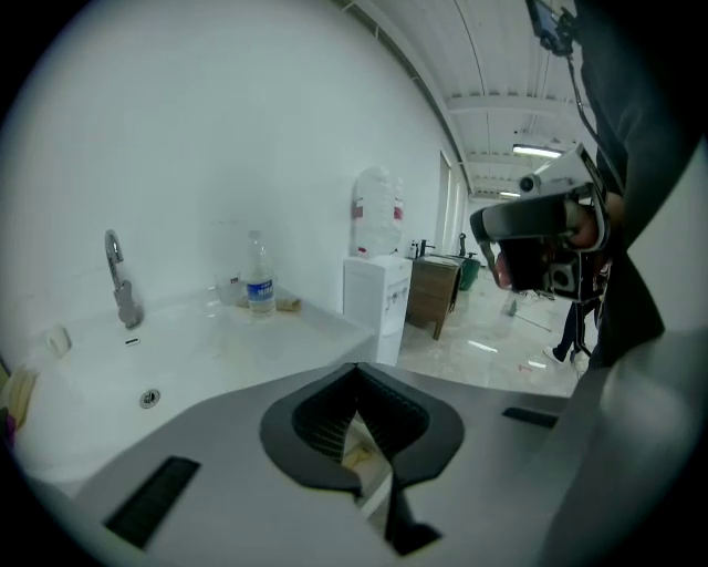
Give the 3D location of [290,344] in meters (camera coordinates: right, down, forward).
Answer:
(-0.135, 0.132, 0.325)

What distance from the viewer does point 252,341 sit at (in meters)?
0.322

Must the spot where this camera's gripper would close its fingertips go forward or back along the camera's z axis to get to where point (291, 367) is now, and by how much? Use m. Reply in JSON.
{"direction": "forward", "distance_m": 0.159}

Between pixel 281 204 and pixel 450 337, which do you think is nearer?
pixel 281 204

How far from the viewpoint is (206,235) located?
42.4 cm

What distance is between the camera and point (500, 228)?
93 millimetres

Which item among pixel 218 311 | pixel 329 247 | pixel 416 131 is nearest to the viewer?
pixel 218 311

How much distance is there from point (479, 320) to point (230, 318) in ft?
8.199

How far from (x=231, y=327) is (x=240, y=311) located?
0.068 metres

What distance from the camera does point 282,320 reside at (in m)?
0.407

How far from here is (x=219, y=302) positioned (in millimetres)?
460

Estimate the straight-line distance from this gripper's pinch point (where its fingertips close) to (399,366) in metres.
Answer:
1.306

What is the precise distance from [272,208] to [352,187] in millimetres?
481

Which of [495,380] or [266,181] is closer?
[266,181]

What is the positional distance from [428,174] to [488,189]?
396.2 cm

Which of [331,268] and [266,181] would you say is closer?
[266,181]

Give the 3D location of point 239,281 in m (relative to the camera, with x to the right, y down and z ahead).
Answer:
(-0.364, -0.001, 0.467)

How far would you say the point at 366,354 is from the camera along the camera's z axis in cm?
33.5

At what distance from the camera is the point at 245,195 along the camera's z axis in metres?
0.485

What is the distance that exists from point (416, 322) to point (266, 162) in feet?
6.271

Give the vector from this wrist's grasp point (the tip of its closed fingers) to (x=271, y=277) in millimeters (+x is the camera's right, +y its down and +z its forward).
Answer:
(-213, -65, 277)

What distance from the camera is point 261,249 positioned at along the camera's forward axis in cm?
35.2

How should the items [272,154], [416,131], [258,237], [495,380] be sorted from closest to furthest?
[258,237] < [272,154] < [495,380] < [416,131]

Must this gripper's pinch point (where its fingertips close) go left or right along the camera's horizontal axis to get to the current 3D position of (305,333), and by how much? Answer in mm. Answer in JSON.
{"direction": "left", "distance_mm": 120}

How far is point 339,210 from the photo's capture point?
829 mm

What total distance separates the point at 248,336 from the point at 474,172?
209.21 inches

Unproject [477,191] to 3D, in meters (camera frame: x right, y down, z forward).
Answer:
(3.739, -2.789, 4.046)
